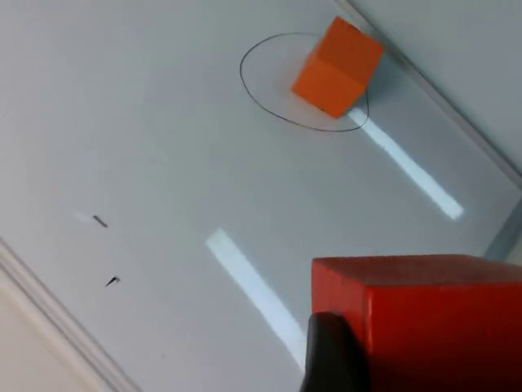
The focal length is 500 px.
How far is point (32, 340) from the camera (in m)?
0.316
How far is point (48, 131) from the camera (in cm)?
36.4
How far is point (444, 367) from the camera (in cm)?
10.6
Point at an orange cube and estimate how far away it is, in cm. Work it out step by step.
Position in the image: (339, 67)
Opposite edges: (315, 105), (362, 34)
Span in the image = sqrt((362 - 315)**2 + (105 - 34)**2) = 85 px
Real span ~ 6.9 cm
Depth = focal length * real span / span in the image = 500 * 6.9 / 85 = 40.6 cm
